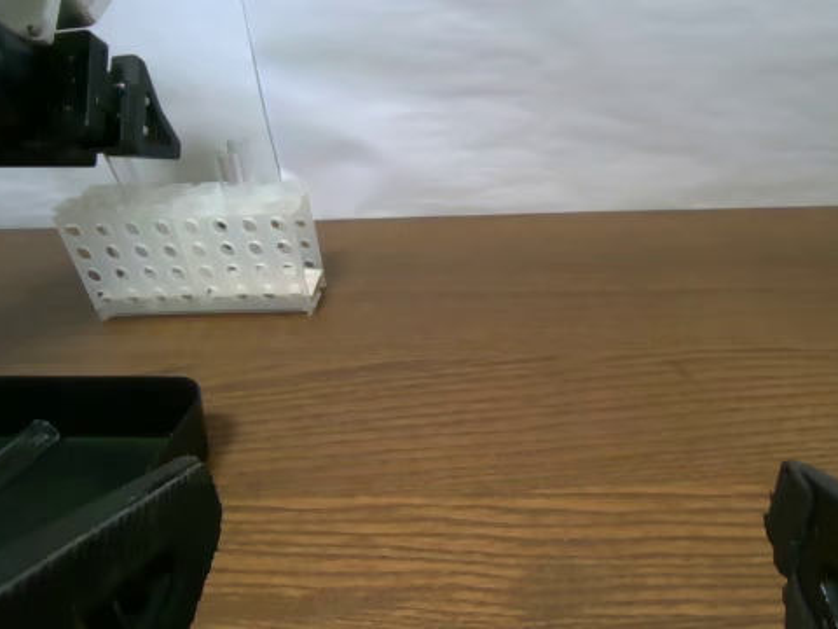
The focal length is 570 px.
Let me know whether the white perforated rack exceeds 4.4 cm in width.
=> yes
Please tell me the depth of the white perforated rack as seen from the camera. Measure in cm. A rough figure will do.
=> ~44 cm
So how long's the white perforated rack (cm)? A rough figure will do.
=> ~19 cm
